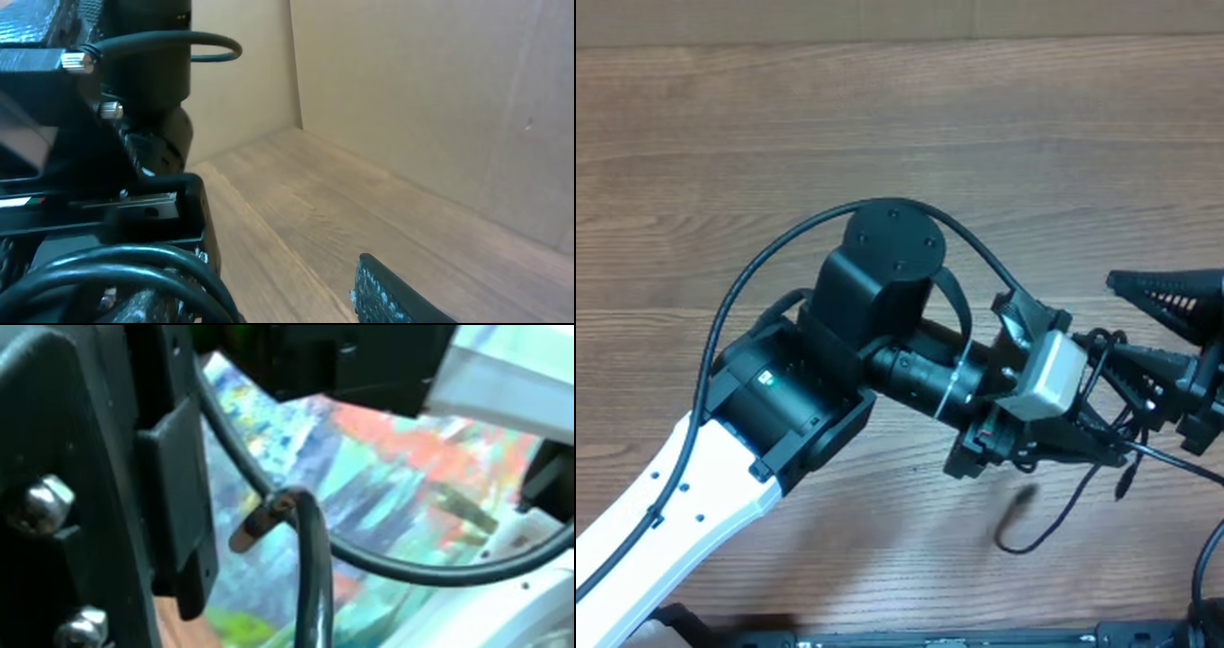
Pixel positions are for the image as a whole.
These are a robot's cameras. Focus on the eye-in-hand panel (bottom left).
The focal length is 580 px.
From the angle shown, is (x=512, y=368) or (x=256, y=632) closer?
(x=512, y=368)

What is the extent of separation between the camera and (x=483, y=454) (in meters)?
1.094

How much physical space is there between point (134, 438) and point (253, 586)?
0.938m

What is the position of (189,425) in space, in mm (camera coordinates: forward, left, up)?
(108, 18, 11)

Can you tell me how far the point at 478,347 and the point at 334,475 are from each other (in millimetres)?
740

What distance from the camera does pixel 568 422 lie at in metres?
0.282

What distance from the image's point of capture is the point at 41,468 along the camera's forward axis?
0.239ft

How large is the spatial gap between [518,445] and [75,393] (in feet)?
3.759

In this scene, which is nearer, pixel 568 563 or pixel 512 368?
pixel 512 368

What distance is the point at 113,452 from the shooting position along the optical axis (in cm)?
8.4

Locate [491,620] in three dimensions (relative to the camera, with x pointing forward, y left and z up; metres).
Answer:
(0.341, -0.123, -0.081)

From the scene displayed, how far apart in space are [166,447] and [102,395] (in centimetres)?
2.0

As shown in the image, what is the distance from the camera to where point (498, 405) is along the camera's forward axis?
0.836ft

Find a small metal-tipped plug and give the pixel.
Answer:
(252, 527)

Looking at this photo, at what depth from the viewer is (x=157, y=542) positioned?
106 millimetres

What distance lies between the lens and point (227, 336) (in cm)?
18.4

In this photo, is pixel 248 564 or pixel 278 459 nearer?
pixel 278 459

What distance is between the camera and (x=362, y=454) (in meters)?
0.975
